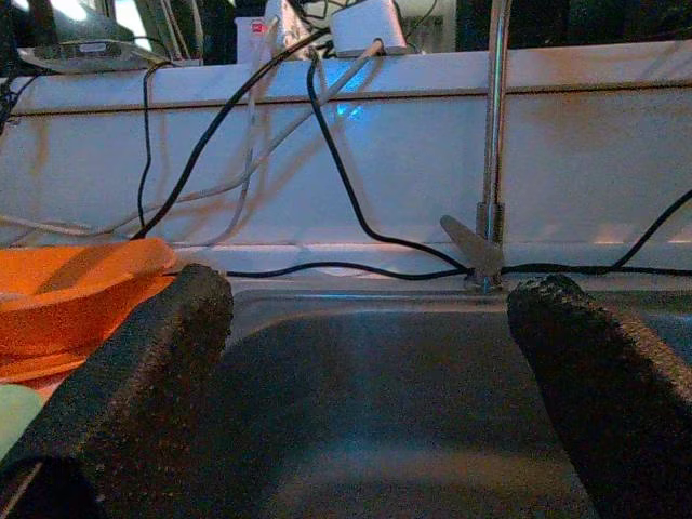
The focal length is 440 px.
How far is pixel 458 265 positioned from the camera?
490 millimetres

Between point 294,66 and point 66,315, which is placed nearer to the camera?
point 66,315

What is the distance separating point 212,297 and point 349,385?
0.371m

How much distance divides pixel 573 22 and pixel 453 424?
1.542 feet

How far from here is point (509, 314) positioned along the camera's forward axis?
103 millimetres

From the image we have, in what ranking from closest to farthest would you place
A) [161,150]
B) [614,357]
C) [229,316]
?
[614,357] → [229,316] → [161,150]

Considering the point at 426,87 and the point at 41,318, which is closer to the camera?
the point at 41,318

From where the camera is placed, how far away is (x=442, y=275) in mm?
496

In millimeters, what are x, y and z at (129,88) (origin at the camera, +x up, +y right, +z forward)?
(183, -239, 483)

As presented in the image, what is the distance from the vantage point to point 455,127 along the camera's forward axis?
1.526 feet

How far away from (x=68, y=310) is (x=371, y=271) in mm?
305

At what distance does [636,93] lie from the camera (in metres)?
0.445

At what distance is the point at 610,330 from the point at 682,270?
1.736 feet

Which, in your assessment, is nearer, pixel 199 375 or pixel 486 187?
pixel 199 375

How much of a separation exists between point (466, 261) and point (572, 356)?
419mm

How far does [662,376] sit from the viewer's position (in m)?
0.062

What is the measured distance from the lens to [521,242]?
1.668 feet

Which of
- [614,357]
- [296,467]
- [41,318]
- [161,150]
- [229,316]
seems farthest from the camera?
[161,150]

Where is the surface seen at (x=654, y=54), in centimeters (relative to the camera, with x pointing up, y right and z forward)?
(19.0, 29.8, 41.7)

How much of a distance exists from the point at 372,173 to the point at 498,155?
13.6 centimetres

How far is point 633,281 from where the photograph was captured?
1.528 feet

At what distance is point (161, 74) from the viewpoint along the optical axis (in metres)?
0.476

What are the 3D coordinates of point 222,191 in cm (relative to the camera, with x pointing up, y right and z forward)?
(6.8, -13.7, 49.0)
